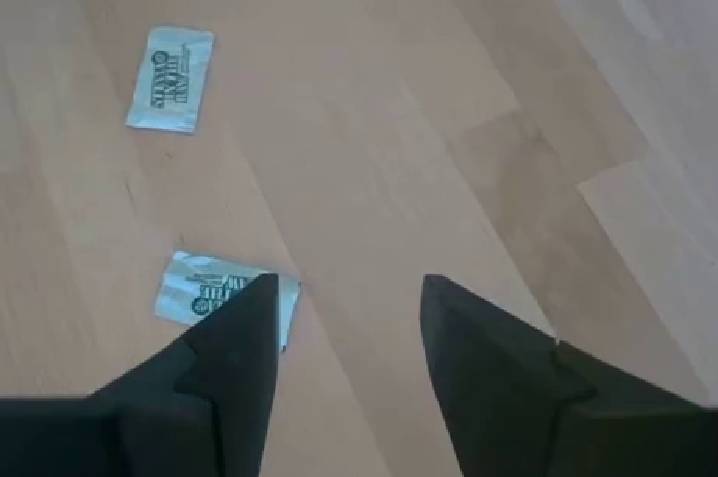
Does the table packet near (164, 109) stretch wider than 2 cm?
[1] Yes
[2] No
1
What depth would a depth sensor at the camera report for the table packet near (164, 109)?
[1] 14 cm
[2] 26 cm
2
